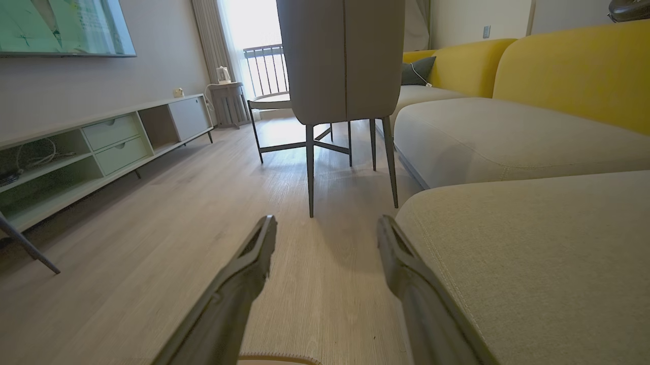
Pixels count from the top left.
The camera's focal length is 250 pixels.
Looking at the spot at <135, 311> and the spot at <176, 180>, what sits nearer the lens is the spot at <135, 311>.
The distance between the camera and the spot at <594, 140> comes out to 0.63 m.
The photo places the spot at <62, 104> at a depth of 1.69 m.
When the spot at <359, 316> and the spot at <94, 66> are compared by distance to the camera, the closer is the spot at <359, 316>.
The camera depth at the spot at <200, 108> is 2.59 m.
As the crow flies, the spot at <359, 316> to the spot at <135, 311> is 0.69 m.
